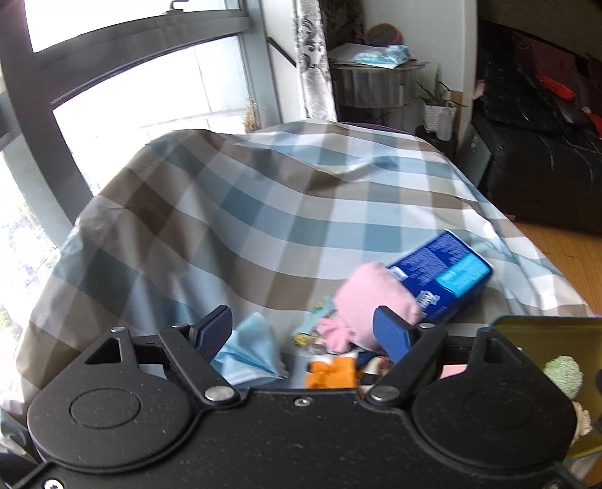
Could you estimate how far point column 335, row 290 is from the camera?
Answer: Approx. 39.8 centimeters.
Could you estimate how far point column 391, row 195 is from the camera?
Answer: Approx. 52.7 centimeters.
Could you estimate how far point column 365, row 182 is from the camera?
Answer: Approx. 56.2 centimeters.
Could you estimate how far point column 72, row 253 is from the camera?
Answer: Approx. 24.3 centimeters.
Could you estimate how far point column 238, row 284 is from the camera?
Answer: Approx. 39.8 centimeters.
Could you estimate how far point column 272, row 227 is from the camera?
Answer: Approx. 48.2 centimeters.
